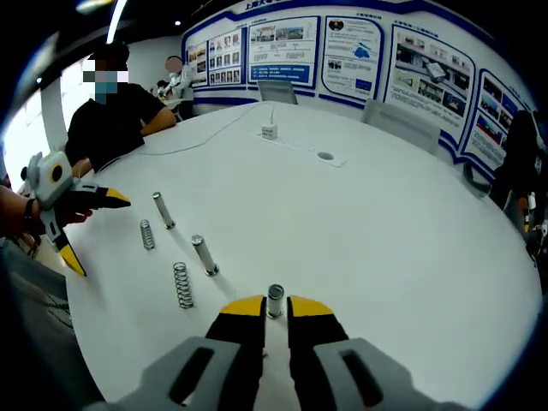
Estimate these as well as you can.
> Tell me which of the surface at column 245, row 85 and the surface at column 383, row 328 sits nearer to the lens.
The surface at column 383, row 328.
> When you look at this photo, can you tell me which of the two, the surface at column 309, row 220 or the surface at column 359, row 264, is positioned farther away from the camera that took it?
The surface at column 309, row 220.
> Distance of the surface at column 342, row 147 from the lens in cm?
Approximately 46.3 cm.
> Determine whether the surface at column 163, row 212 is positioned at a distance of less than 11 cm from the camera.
No.
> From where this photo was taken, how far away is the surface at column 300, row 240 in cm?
Approximately 22.3 cm.
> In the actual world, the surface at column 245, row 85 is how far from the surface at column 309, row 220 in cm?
Approximately 309.7 cm.
